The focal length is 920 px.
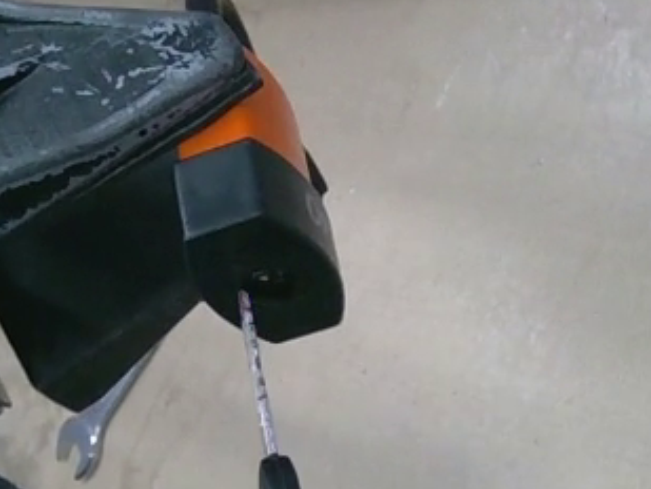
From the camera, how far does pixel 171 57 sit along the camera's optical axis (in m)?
0.156

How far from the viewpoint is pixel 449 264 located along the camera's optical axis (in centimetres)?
37.8

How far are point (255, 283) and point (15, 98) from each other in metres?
0.052

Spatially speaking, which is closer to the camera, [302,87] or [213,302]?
[213,302]

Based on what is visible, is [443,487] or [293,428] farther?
[293,428]

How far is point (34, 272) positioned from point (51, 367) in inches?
0.85

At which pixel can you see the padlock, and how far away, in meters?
[260, 220], 0.149 meters

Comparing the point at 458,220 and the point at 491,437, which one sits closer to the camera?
the point at 491,437

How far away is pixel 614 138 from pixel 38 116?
0.794 feet

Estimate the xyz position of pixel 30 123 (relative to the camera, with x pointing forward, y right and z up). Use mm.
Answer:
(158, -50, 20)

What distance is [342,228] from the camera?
41.7 centimetres

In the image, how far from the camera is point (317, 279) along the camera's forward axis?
16.4 centimetres

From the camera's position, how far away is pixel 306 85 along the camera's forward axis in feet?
1.463

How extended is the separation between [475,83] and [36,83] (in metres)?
0.254

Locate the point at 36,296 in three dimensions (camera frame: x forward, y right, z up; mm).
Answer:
(202, -64, -12)

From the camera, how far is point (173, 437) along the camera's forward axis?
0.467 metres

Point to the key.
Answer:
(260, 384)

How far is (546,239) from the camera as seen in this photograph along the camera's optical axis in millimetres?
352

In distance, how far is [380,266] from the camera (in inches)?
15.76
